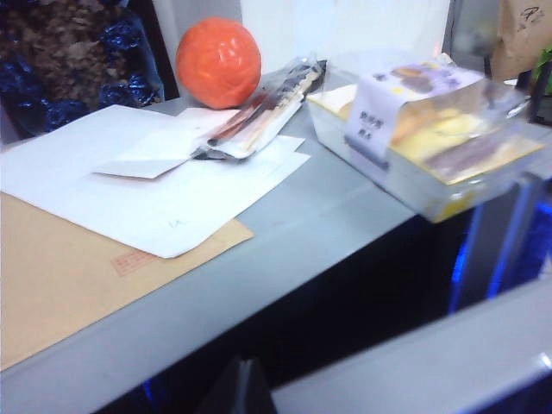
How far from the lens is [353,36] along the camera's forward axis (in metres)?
0.735

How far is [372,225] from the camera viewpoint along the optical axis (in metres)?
0.220

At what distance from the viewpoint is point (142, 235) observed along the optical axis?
0.214 metres

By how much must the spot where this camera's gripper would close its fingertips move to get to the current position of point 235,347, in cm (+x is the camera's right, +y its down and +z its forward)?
(-1.2, 2.2, 7.5)

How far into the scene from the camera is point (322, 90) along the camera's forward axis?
401mm

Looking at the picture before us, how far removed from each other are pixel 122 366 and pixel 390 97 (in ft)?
0.605

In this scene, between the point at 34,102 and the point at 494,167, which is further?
the point at 34,102

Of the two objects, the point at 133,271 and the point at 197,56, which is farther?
the point at 197,56

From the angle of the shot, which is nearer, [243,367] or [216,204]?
[243,367]

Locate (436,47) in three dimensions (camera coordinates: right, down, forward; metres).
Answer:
(0.376, -0.392, 0.965)

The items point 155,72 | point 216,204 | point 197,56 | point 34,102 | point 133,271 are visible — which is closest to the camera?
point 133,271

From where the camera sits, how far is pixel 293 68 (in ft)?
1.380

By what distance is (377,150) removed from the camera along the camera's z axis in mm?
232

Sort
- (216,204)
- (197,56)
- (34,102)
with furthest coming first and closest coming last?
(34,102)
(197,56)
(216,204)

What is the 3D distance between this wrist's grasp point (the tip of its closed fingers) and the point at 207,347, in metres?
0.072

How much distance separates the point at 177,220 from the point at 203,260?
0.038 meters

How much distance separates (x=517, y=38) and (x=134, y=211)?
97.2 cm

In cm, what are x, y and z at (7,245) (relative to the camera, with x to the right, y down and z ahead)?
(-15.0, 2.0, 21.4)

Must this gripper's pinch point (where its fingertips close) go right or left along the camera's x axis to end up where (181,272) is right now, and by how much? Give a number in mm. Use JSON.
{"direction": "left", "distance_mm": 40}

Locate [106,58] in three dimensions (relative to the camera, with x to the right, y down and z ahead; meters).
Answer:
(-0.226, -0.192, 0.504)

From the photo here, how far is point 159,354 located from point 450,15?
1136 mm

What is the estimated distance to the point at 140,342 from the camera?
0.161m

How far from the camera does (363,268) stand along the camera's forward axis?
219 millimetres

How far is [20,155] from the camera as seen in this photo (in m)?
0.303

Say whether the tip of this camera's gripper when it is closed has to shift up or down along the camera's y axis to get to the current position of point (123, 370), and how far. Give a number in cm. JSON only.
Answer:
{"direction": "down", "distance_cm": 2.5}

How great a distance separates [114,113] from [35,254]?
201mm

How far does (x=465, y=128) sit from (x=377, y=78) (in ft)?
0.187
